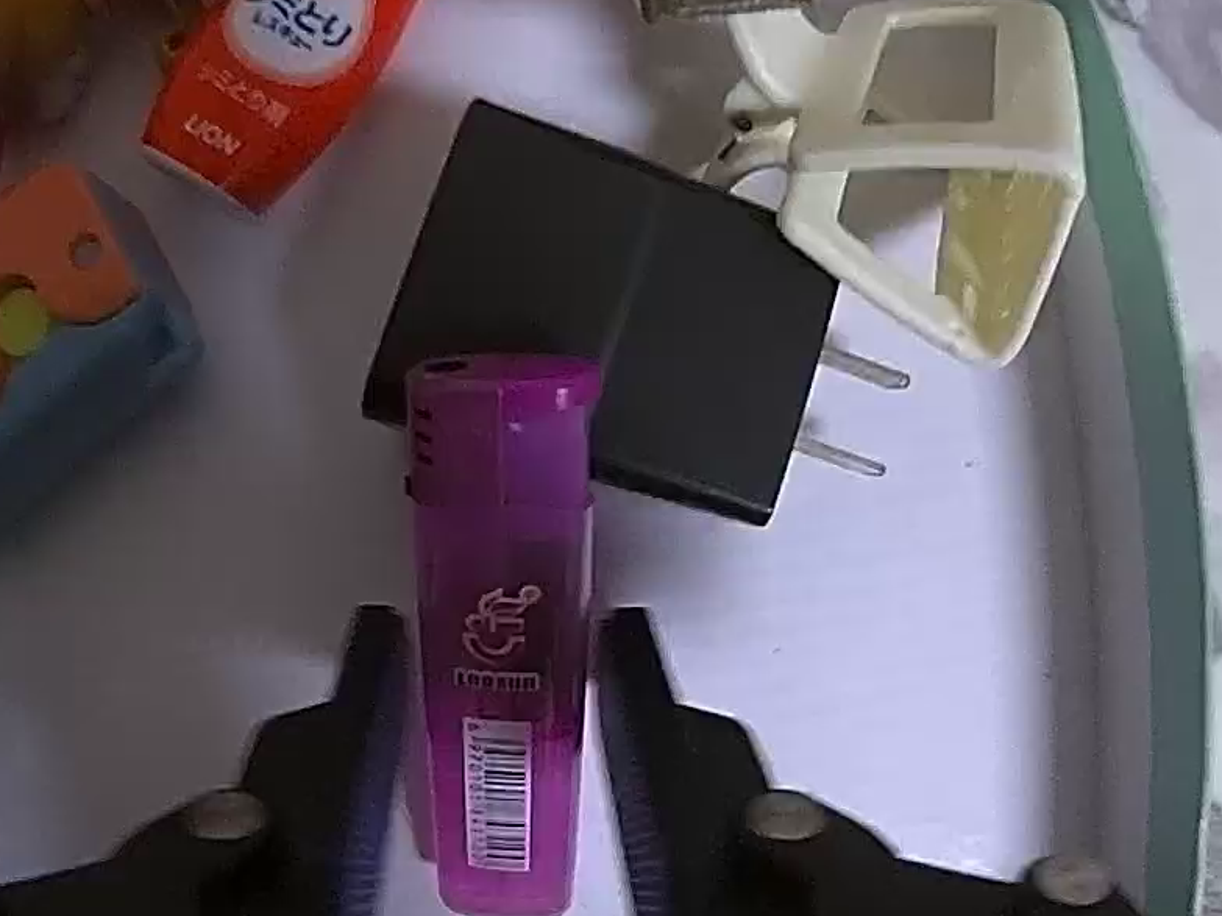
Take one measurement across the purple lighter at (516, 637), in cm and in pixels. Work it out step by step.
Real size ≈ 2.0 cm
Edges: (414, 634), (588, 640)
Size in pixels = sqrt((588 - 414)^2 + (640 - 634)^2) = 174 px
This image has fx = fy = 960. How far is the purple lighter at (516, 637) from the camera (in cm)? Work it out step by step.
Depth = focal length * real size / size in pixels = 960 * 2.0 / 174 = 11.0 cm
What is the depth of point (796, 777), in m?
0.13
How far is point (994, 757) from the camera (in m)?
0.12
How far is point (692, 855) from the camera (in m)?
0.08
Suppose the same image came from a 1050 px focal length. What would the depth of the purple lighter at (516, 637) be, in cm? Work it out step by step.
Depth = focal length * real size / size in pixels = 1050 * 2.0 / 174 = 12.1 cm
